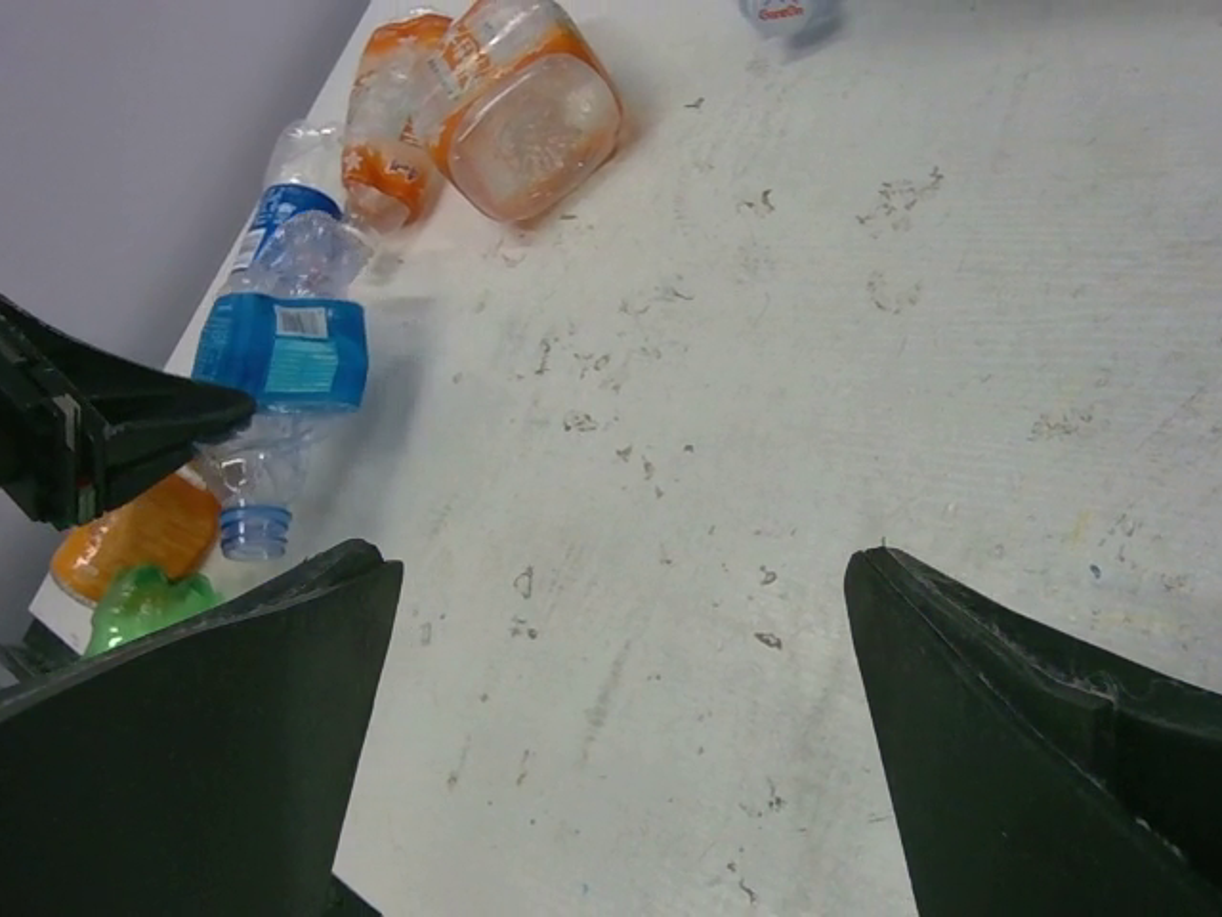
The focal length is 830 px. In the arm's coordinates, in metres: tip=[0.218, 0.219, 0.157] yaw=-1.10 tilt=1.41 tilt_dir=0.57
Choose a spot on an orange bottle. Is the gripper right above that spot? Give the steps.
Orange bottle: pixel (520, 113)
Spot straight below the gripper: (890, 716)
Error right in the picture ≈ -0.126 m
Error up in the picture ≈ 0.309 m
Picture right, in the arm's axes = (cos(yaw), sin(yaw)) = (cos(-1.10), sin(-1.10)) = (0.454, -0.891)
Picture up, in the arm's axes = (-sin(yaw), cos(yaw)) = (0.891, 0.454)
Move = error right × picture right + error up × picture up = -0.126 × (0.454, -0.891) + 0.309 × (0.891, 0.454) = (0.218, 0.253) m
Target = tip + move = (0.218, 0.219) + (0.218, 0.253) = (0.436, 0.472) m
Length of the move = √(0.218² + 0.253²) = 0.334 m
Lined up (within 0.02 m)? 0.334 ≥ 0.02, so no
